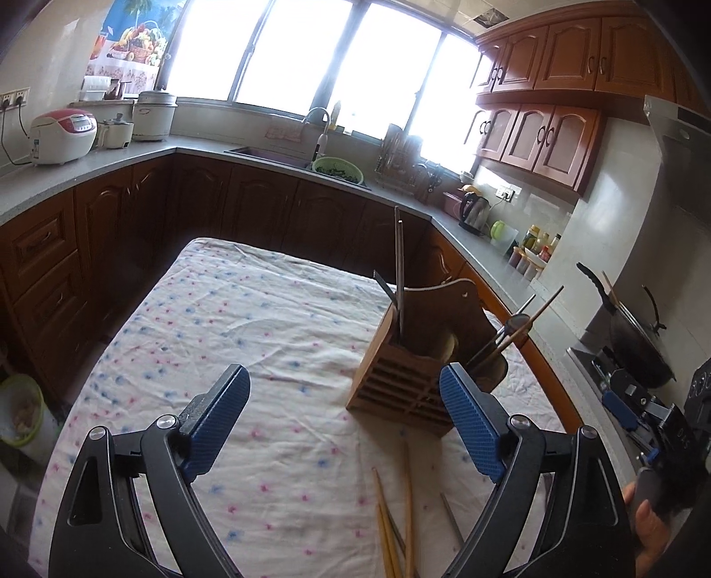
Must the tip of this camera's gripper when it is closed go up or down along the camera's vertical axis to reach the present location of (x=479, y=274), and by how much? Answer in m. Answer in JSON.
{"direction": "up", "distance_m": 0.098}

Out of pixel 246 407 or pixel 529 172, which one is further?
pixel 529 172

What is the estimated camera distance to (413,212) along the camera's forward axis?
4.484 ft

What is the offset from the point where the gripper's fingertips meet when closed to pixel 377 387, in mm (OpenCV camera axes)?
(39, 71, 160)

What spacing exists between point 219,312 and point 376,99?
77.79 inches

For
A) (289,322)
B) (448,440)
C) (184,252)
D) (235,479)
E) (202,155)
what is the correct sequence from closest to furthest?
(235,479) → (448,440) → (289,322) → (184,252) → (202,155)

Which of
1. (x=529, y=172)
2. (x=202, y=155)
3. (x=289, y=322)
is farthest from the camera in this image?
(x=202, y=155)

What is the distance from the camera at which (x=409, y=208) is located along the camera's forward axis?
136.1 cm

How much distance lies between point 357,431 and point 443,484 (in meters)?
0.129

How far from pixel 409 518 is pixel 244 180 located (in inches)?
55.78

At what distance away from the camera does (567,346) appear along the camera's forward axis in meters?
0.597

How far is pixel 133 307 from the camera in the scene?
3.613 ft

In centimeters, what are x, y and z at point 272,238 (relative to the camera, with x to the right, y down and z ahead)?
(-37.4, -28.5, 142.0)

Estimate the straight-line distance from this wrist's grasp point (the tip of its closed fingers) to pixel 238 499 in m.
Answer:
0.186

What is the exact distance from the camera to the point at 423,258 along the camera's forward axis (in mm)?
1374

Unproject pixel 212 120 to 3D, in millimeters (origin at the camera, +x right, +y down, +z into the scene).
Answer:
(-922, -1217, 1510)

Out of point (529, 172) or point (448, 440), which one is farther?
point (529, 172)

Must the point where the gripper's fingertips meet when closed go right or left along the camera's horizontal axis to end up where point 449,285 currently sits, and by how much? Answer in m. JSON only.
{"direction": "right", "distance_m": 0.119}

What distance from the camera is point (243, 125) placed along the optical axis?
154.8 centimetres

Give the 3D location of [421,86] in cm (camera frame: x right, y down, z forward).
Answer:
(60.2, -155.1, 157.7)

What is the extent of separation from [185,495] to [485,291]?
3.218 feet

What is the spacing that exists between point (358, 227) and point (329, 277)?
0.913 metres

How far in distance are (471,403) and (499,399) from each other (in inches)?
17.16

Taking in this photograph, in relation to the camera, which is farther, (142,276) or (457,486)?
(142,276)

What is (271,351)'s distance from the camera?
1.158 ft

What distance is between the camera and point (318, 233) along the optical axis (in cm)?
142.2

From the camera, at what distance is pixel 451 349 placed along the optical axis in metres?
0.258
